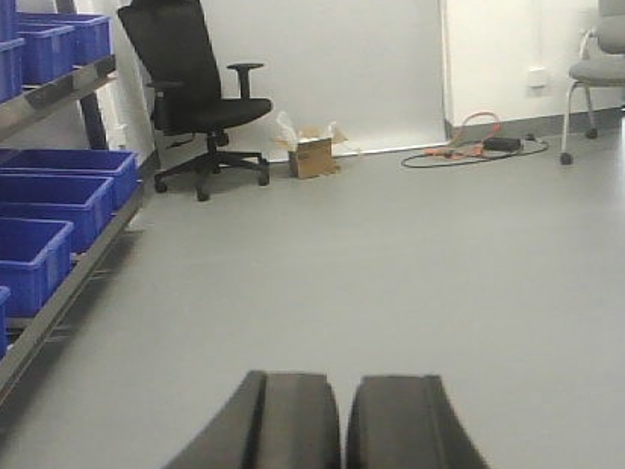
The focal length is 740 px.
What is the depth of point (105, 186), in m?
2.651
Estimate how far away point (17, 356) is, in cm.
185.5
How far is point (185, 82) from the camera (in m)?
3.723
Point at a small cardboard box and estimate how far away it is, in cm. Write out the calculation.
Pixel: (310, 161)
Edges: (289, 162), (332, 154)
Size in the image = sqrt((332 - 289)^2 + (162 - 154)^2) = 44 px
Physical size ≈ 22.4 cm
Distance = focal length * physical size / size in the image = 740 * 22.4 / 44 = 376.7 cm
